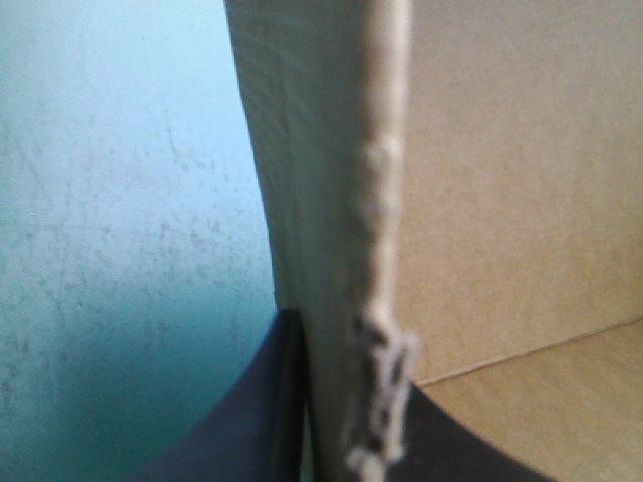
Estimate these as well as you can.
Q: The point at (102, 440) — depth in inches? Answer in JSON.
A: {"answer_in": 10.5}
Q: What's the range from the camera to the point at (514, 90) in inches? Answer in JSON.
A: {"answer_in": 6.5}
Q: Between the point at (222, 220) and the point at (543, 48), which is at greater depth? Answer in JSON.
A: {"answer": "point at (222, 220)"}
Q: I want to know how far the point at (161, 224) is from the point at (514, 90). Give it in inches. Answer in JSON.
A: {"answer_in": 9.4}
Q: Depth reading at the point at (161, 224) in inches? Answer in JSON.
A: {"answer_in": 12.9}
